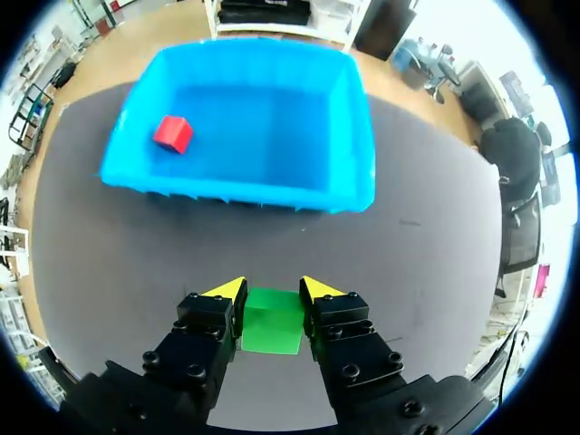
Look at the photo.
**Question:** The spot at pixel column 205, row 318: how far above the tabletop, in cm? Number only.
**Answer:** 11.9

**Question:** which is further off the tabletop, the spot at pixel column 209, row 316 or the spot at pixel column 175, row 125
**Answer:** spot at pixel column 209, row 316

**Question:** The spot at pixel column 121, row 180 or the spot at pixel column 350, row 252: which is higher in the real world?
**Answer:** spot at pixel column 121, row 180

